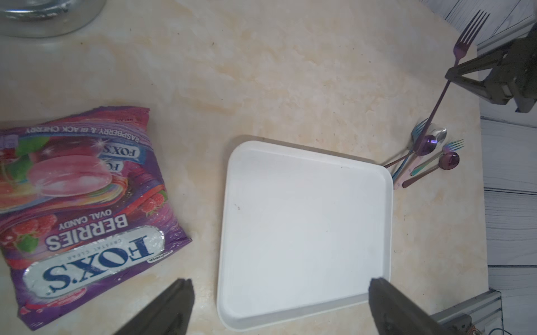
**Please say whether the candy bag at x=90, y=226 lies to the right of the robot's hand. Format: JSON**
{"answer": false}

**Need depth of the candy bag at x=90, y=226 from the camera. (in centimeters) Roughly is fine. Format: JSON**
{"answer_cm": 16}

